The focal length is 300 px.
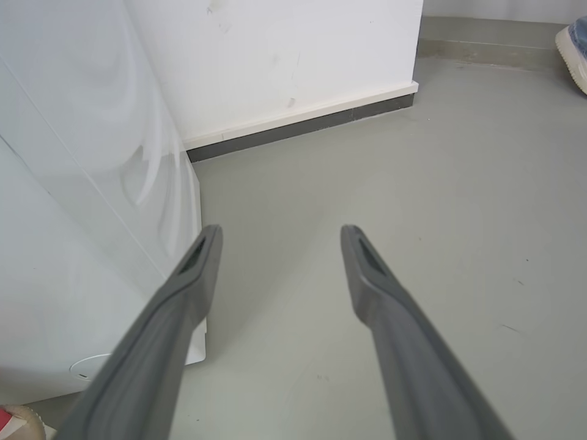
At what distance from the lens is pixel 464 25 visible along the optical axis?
1165mm

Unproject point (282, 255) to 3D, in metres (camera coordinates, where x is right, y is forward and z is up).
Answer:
(-0.023, 0.631, -0.074)

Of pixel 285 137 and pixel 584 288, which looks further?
pixel 285 137

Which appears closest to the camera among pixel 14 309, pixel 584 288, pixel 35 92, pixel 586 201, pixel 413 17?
pixel 35 92

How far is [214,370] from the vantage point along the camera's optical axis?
494mm

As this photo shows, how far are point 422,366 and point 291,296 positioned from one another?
513mm

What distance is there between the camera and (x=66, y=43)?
278mm

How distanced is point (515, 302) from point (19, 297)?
2.227 feet

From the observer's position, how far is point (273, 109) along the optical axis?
0.838 m

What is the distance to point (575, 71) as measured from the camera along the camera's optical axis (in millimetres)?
858

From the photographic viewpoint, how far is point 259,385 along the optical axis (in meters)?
0.474

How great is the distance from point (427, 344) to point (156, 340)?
0.204 feet

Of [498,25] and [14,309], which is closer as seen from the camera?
[14,309]

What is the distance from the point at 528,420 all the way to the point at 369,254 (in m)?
0.499

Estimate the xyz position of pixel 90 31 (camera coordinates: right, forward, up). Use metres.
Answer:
(-0.244, 0.339, 0.227)

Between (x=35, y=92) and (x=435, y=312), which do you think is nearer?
(x=35, y=92)

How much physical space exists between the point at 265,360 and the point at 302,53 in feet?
2.300

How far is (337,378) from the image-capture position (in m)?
0.470

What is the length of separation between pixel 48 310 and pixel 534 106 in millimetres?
1173

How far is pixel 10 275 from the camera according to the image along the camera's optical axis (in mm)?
241

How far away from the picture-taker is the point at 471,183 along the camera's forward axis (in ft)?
2.311

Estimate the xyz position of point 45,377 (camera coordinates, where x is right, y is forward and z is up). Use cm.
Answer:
(-33.6, 38.1, -21.4)

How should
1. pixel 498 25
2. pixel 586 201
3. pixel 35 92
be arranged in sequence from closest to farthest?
pixel 35 92 → pixel 586 201 → pixel 498 25
